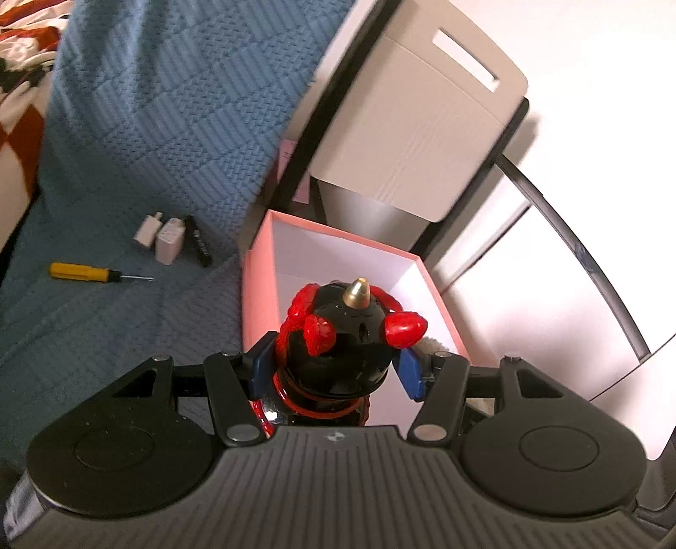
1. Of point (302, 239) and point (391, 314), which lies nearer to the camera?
Point (391, 314)
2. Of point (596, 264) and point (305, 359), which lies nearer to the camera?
Point (305, 359)
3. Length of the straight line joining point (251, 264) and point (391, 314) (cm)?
36.1 centimetres
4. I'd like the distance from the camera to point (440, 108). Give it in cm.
40.8 centimetres
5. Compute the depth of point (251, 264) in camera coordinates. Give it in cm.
45.1 centimetres
